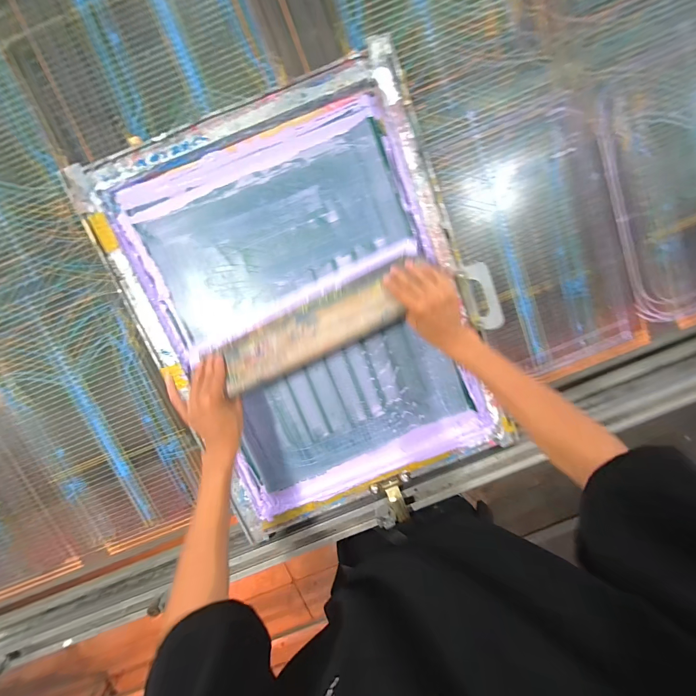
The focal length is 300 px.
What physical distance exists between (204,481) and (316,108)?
62.2 centimetres

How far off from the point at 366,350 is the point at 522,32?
0.612 m

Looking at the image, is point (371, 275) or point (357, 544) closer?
point (371, 275)

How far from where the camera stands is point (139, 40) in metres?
0.487

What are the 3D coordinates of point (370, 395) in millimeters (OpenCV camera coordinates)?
(45, 94, 587)

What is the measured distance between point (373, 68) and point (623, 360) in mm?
721

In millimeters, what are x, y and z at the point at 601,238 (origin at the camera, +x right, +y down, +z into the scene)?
(490, -211, 570)

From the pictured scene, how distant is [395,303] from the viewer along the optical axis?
483mm

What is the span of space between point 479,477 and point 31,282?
0.912 meters

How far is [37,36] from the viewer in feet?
1.578

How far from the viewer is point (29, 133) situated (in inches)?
19.69

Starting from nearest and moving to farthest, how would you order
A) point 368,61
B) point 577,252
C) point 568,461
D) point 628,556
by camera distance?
point 628,556
point 568,461
point 368,61
point 577,252

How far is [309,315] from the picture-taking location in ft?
1.696

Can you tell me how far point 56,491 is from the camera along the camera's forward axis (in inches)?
22.82

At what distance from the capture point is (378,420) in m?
0.595

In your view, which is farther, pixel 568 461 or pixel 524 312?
pixel 524 312

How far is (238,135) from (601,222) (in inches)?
26.77

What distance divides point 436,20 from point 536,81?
0.664ft

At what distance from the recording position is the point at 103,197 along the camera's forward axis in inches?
19.56

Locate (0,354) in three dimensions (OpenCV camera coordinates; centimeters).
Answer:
(-64.2, 1.1, 54.5)

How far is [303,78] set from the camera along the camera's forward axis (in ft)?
1.594

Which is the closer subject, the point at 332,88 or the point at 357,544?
the point at 332,88

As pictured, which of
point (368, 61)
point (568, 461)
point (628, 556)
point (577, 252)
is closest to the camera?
point (628, 556)
